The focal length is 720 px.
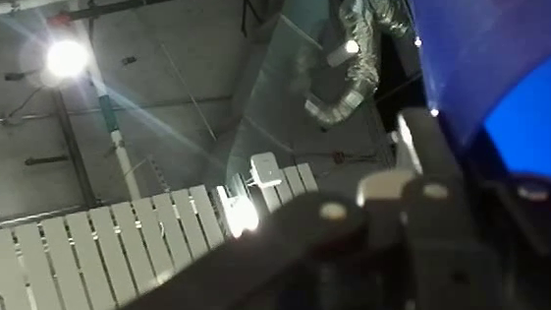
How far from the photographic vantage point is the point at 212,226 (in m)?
4.047

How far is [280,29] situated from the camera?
532.9 cm

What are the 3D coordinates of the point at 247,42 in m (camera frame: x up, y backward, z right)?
(0.835, -5.316, -0.203)

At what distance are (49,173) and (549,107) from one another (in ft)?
13.788

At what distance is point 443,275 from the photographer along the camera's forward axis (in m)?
0.097

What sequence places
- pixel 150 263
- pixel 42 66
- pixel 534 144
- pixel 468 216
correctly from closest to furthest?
1. pixel 468 216
2. pixel 534 144
3. pixel 150 263
4. pixel 42 66

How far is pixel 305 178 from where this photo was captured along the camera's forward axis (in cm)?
488.9

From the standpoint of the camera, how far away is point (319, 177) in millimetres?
5167

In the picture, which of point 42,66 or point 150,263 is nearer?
point 150,263

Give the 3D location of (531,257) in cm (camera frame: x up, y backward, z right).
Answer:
(-1.6, -11.1, 3.9)

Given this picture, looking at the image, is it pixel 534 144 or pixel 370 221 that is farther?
pixel 534 144

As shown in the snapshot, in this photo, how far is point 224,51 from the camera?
5.181 meters

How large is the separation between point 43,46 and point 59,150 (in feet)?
2.197

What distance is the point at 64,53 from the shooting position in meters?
4.174

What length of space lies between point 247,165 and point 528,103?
4.570 metres

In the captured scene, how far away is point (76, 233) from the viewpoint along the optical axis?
356.2cm

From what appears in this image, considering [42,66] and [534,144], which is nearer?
[534,144]

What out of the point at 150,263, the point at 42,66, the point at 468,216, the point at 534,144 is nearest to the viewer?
the point at 468,216

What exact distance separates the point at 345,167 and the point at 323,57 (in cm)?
83.9

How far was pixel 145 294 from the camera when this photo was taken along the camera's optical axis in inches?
4.02

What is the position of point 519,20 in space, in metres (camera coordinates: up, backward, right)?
(0.028, -0.146, 0.051)

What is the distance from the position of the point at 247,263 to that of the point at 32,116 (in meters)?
4.380
